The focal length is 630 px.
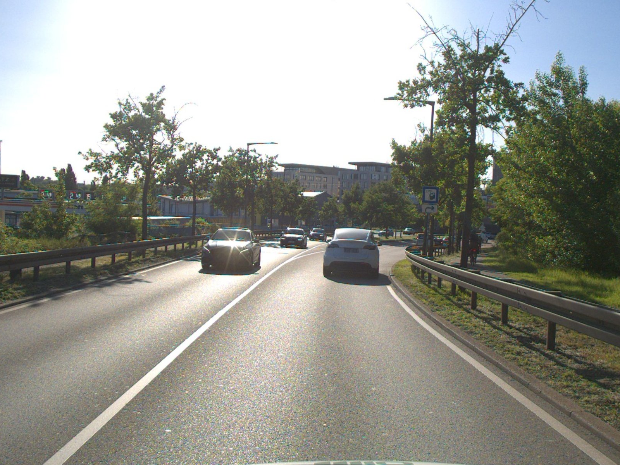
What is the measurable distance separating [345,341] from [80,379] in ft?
12.0

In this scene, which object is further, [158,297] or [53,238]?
[53,238]

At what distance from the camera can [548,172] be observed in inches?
955

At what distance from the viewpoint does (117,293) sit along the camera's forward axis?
1420 centimetres

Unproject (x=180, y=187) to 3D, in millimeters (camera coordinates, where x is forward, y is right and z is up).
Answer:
(38199, -7851, 2615)

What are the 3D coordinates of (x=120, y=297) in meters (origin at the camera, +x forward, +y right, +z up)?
(13.46, -4.03, -1.32)

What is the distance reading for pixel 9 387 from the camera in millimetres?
6036

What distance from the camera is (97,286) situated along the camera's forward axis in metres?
15.4

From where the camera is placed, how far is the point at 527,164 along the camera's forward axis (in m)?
25.6

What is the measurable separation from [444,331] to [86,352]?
5.39 meters

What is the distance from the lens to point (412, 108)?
14372mm

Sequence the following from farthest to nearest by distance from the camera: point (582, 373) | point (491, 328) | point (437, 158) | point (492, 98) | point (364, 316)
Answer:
point (437, 158)
point (492, 98)
point (364, 316)
point (491, 328)
point (582, 373)

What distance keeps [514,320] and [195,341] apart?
554 cm

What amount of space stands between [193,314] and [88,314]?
1.73 meters

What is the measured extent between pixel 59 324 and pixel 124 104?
17539 millimetres

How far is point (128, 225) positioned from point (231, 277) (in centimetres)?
1952

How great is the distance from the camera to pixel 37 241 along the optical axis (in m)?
23.8

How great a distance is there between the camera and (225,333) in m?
9.18

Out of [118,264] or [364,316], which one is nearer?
[364,316]

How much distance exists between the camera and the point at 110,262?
22.3 meters

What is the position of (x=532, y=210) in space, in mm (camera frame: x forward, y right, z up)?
(24943, 8965, 850)

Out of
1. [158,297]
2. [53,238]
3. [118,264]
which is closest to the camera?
[158,297]
